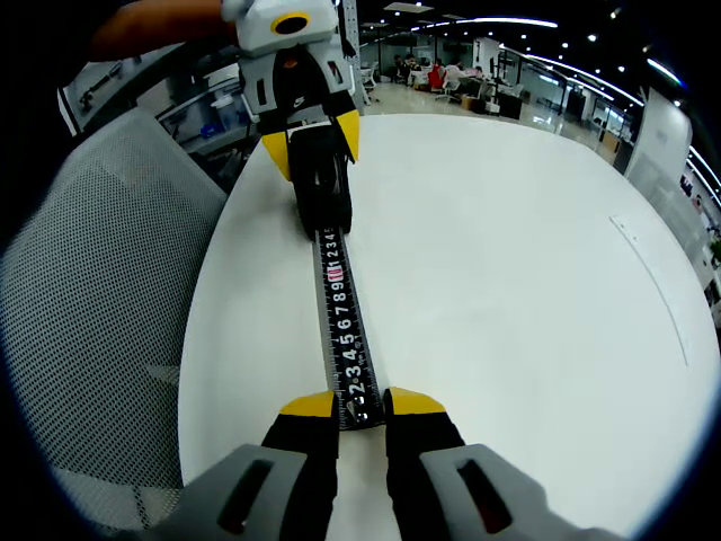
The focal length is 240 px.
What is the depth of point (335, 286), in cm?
15.9
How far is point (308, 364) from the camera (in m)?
0.139
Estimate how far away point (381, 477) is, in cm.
9.5
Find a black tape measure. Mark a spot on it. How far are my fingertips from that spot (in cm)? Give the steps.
Where the fingertips would meet: at (371, 387), depth: about 12.5 cm
Black tape measure: at (354, 382), depth: about 11.6 cm
Ahead = object depth - fingertip depth = 11.6 - 12.5 = -0.9 cm
Right of the fingertips: about -0.9 cm
Down from the fingertips: about -0.8 cm
Straight-line distance = sqrt(ahead^2 + right^2 + down^2) = sqrt((-0.9)^2 + (-0.9)^2 + (-0.8)^2) = 1.5 cm
